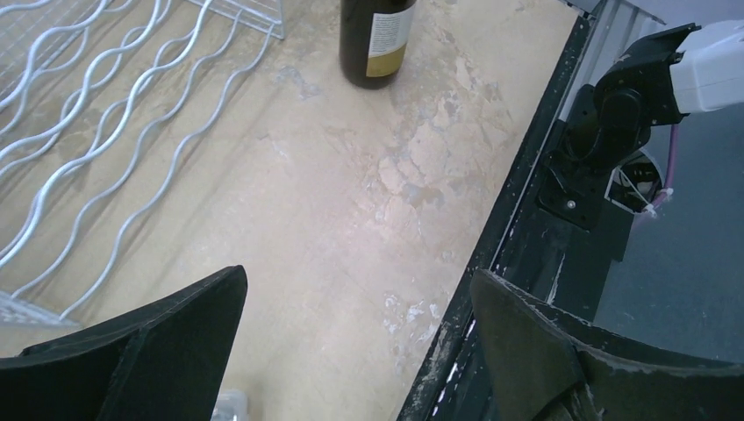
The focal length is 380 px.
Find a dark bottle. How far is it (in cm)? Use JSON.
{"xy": [375, 19], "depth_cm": 36.4}
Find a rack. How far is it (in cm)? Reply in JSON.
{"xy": [47, 25], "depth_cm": 41.4}
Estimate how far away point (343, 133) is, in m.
0.424
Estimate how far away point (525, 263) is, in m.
0.398
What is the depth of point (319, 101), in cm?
43.4
